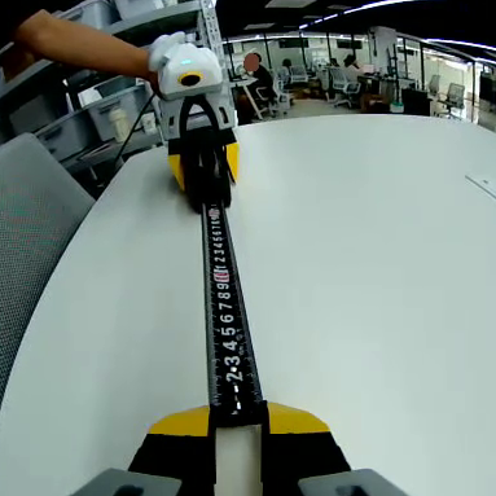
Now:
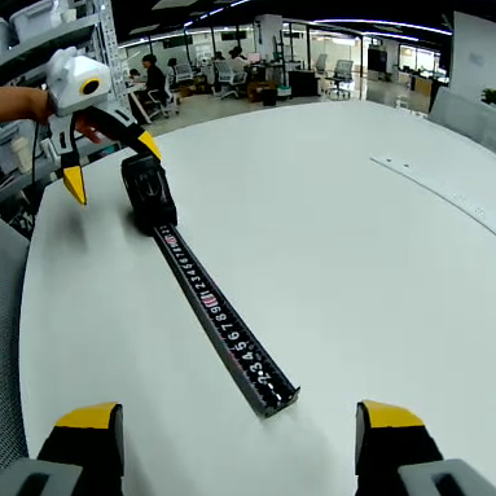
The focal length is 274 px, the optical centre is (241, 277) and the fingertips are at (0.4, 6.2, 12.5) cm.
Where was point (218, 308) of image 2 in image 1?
[225, 286]
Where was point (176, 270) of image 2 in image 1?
[205, 241]
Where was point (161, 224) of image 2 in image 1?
[212, 200]
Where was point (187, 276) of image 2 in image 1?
[210, 247]
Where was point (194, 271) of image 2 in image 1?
[222, 244]
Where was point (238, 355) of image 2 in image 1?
[220, 340]
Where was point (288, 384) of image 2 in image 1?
[258, 395]
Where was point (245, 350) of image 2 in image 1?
[231, 337]
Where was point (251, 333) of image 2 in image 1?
[247, 322]
